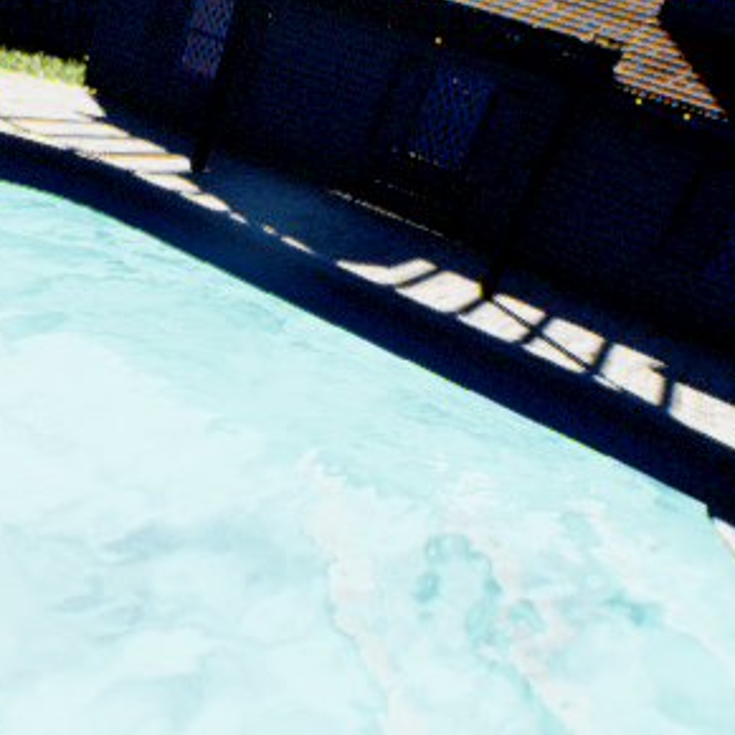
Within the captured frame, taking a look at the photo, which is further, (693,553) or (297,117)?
(297,117)

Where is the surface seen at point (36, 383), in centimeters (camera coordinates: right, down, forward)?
(-424, 21, 977)

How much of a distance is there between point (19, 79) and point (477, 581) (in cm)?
1273

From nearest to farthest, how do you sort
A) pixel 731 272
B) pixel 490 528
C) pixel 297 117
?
pixel 490 528 < pixel 731 272 < pixel 297 117

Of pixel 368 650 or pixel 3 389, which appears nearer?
pixel 368 650

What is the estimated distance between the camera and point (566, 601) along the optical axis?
314 inches

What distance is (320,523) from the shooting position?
354 inches

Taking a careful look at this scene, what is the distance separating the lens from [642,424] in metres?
9.19

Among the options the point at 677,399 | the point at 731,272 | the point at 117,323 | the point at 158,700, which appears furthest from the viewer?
the point at 731,272

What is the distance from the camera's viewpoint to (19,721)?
216 inches

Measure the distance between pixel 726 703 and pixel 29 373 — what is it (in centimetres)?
816

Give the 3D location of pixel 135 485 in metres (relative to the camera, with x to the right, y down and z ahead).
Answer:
(-2.60, 1.31, 8.65)

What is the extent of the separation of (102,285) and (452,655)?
6.92 metres

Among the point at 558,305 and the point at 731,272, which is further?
the point at 731,272

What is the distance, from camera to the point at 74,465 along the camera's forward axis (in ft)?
28.0

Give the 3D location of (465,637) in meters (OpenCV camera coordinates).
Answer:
(0.79, 2.36, 7.34)

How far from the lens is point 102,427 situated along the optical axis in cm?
946

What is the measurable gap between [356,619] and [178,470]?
9.36ft

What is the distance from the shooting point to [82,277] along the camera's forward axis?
36.9 feet

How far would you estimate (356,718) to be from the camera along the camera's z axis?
6.59 m

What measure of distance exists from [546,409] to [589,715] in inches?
135

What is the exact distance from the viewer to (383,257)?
11424 millimetres

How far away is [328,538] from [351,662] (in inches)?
71.3
